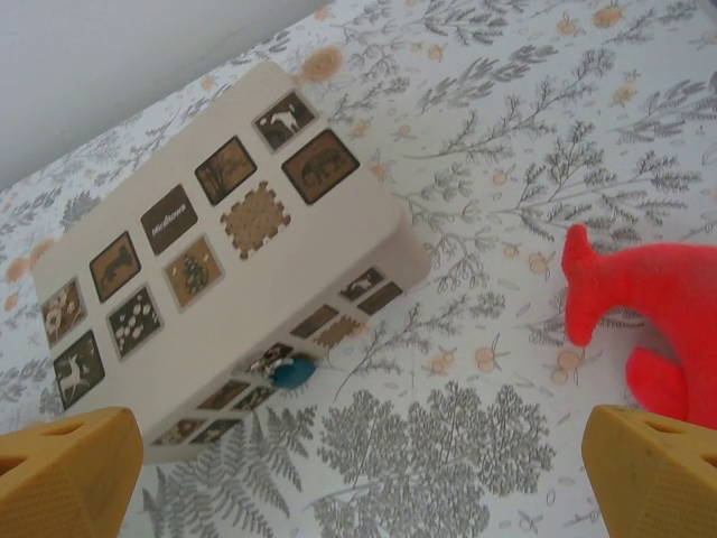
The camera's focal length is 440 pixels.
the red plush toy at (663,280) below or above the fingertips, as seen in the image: above
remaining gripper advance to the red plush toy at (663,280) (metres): 0.115
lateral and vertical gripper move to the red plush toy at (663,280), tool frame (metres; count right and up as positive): (0.144, -0.025)
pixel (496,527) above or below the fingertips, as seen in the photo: below
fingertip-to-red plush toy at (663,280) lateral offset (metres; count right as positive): 0.144
